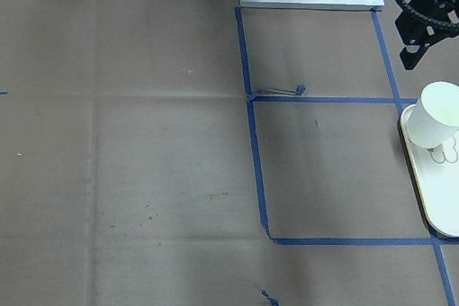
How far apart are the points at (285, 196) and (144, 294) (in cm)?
25.1
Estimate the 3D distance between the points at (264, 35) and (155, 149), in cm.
28.7
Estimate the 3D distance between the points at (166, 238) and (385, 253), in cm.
30.2
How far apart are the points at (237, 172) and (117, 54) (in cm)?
27.6
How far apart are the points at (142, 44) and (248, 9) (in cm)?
20.2
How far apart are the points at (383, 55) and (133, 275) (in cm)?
56.4
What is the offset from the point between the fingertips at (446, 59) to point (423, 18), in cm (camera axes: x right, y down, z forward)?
-6.2, -2.5, -8.4
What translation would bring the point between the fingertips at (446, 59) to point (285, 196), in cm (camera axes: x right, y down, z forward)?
-10.7, 16.1, 25.6
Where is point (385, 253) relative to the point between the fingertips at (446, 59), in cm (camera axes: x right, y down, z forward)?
2.2, 23.6, 21.9
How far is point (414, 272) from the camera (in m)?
0.859
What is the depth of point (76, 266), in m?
0.836
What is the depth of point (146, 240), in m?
0.858
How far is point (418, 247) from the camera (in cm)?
87.1
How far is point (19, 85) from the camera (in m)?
0.976
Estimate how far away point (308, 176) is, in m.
0.920
